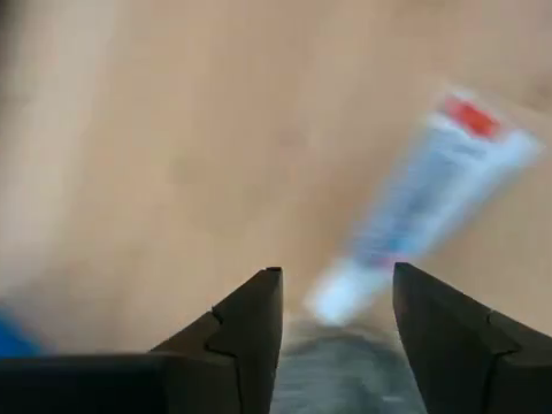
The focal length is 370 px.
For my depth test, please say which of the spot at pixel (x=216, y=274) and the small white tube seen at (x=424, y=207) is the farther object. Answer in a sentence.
The spot at pixel (x=216, y=274), it's more distant.

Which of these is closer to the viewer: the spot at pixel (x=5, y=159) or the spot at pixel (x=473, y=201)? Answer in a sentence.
The closer one is the spot at pixel (x=473, y=201).

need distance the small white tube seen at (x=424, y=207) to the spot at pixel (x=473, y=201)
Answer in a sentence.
That's roughly 19 millimeters.

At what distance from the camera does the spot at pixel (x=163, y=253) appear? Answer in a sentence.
It's roughly 197 millimeters from the lens.

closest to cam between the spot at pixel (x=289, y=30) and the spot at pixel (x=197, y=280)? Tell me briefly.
the spot at pixel (x=289, y=30)

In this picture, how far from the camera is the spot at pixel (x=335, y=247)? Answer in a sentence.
The camera is 169 millimeters from the spot at pixel (x=335, y=247).

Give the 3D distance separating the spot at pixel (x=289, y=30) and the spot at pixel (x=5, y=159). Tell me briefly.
Estimated: 177 millimeters.

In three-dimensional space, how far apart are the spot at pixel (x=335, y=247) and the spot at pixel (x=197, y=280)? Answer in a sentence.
That's roughly 74 millimeters.

